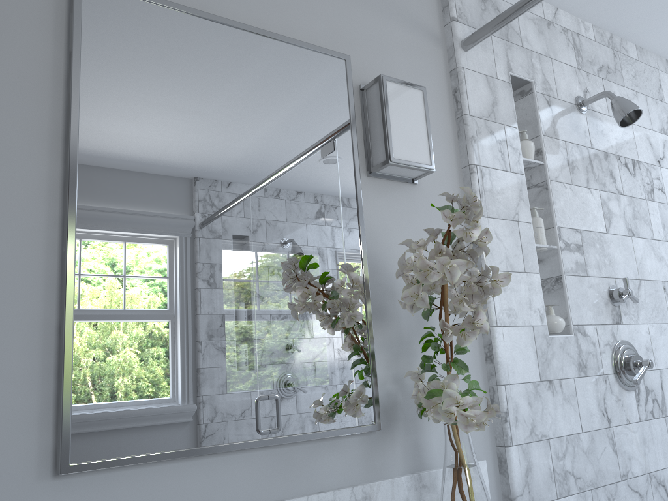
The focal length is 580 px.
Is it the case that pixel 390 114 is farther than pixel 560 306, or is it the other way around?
pixel 560 306

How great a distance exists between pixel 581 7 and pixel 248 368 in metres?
5.69

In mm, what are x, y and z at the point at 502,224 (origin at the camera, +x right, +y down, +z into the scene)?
(1485, -233, 5095)

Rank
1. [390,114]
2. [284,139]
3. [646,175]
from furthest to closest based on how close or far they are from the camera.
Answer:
1. [646,175]
2. [390,114]
3. [284,139]

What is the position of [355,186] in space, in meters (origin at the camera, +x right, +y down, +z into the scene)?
(0.05, -0.16, 1.48)

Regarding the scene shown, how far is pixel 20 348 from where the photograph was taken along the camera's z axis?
1.01 m

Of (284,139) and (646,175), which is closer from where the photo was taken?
(284,139)

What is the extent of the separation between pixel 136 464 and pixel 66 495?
4.7 inches

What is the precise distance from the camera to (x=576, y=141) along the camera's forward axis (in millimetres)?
5176

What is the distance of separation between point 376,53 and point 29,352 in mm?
1192

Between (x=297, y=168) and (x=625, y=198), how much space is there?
429cm

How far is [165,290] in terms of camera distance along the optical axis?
1.15m

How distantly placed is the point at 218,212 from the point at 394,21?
90 cm

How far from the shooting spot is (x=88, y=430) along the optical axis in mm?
1020

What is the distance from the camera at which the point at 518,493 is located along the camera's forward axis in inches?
60.9

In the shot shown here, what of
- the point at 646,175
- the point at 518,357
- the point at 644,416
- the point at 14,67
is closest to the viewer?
the point at 14,67

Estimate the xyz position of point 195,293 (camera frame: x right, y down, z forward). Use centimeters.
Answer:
(-28, 9, 118)

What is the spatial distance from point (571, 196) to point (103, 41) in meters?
4.54

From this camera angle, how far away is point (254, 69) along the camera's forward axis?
4.55 ft

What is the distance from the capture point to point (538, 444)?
13.3 feet

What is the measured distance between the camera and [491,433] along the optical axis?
159 centimetres

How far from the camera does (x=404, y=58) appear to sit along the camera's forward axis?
1.73 meters

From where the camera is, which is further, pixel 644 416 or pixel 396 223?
pixel 644 416
